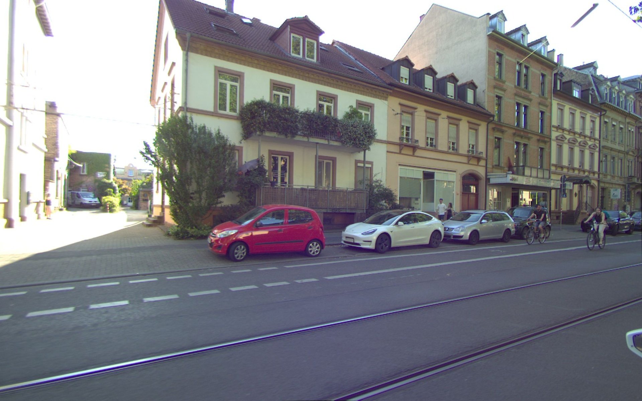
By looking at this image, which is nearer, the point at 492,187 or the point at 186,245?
the point at 186,245

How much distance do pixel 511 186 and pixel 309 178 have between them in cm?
2069

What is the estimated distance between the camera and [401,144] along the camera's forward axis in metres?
20.7

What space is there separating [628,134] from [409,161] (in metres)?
40.1

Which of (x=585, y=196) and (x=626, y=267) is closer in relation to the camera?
(x=626, y=267)

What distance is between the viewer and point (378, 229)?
11440 mm

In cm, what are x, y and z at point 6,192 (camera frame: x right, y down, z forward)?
(-1416, -42, 1472)

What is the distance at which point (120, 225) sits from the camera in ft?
54.6

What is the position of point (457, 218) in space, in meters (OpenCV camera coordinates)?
(6.16, 0.68, 15.09)

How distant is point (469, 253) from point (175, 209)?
1104 cm

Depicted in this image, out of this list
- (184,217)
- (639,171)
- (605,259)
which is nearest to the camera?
(605,259)

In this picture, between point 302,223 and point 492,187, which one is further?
point 492,187

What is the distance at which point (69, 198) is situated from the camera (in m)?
41.4

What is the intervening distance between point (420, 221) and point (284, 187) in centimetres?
618

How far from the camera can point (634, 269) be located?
8.09m

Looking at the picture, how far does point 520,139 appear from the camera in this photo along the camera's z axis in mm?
28877

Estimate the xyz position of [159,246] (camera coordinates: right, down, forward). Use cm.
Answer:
(-502, 128, 1006)

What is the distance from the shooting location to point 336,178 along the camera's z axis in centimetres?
1840

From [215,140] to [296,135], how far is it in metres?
3.81

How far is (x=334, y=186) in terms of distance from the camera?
16.5 m

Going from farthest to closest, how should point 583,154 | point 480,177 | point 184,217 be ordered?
1. point 583,154
2. point 480,177
3. point 184,217

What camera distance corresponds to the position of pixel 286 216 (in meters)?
9.90

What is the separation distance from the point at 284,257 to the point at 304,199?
20.2ft
